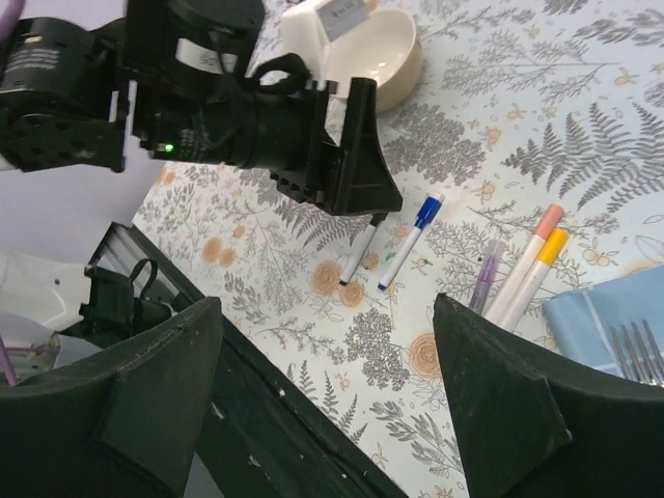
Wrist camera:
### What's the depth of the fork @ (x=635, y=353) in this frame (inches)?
10.9 inches.

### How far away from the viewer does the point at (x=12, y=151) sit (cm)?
23.3 centimetres.

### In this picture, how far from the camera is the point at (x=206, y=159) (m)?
0.281 metres.

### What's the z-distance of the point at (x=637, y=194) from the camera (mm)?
313 millimetres.

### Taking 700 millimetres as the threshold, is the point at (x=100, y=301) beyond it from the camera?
Nope.

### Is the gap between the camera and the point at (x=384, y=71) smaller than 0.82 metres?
Yep.

